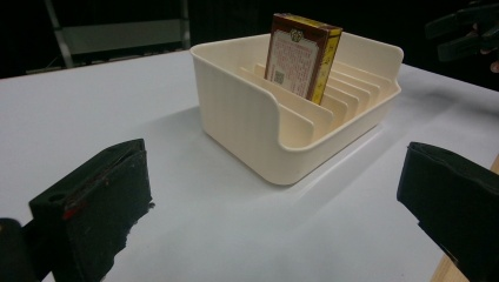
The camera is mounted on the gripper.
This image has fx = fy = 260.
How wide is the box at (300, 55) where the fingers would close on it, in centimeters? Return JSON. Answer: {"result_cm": 6.5}
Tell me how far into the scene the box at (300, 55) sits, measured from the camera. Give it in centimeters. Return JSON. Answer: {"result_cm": 23.6}
